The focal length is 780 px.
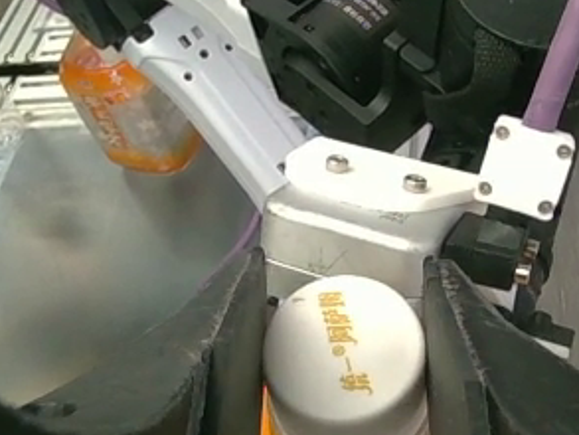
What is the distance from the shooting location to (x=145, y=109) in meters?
0.738

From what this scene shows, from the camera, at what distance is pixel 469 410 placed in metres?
0.093

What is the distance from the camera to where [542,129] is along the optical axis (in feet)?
0.526

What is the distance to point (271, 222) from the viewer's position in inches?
6.88

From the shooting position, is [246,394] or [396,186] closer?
[246,394]

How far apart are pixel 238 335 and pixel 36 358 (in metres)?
0.666

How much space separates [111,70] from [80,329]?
0.238 metres

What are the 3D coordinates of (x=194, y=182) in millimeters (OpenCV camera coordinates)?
(-96, -36, 808)

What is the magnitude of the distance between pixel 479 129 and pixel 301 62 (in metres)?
0.091

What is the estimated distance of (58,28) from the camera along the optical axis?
1034 mm

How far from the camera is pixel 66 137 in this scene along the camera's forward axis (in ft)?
2.934

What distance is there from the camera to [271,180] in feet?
1.690

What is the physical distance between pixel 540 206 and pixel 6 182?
798 millimetres

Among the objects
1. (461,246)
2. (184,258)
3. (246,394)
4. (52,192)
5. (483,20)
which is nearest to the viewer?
(246,394)

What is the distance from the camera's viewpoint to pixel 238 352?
0.108m

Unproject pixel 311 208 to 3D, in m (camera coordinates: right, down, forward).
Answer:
(0.005, -0.002, 0.174)

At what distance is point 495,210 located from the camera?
16.6 cm

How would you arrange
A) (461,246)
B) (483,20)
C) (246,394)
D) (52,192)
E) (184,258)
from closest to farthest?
(246,394), (461,246), (483,20), (184,258), (52,192)

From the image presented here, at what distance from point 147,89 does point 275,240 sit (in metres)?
0.579

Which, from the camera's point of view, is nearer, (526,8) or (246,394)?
(246,394)

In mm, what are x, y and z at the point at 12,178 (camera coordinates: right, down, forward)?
(-300, -43, 875)

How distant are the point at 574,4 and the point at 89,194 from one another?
0.727 meters

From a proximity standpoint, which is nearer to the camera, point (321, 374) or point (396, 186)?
point (321, 374)
